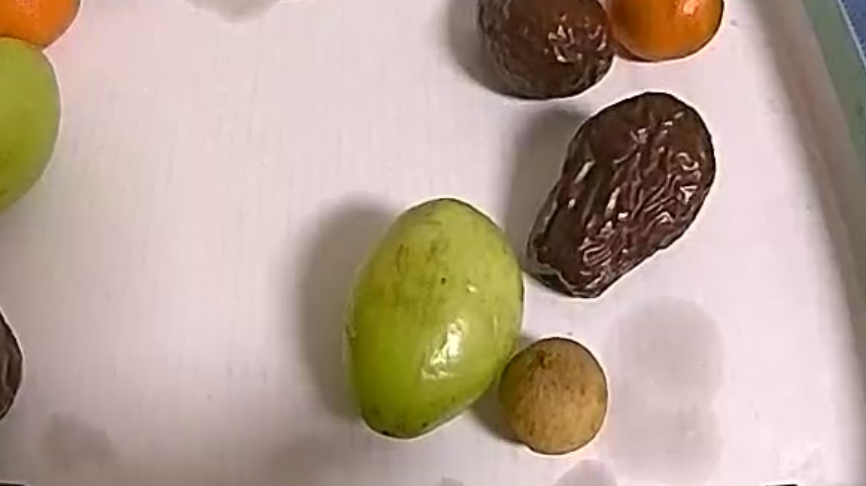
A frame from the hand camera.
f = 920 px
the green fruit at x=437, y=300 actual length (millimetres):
52
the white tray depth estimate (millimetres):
262
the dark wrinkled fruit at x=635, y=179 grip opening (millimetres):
34
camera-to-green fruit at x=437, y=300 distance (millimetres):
187
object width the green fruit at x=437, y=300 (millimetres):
35
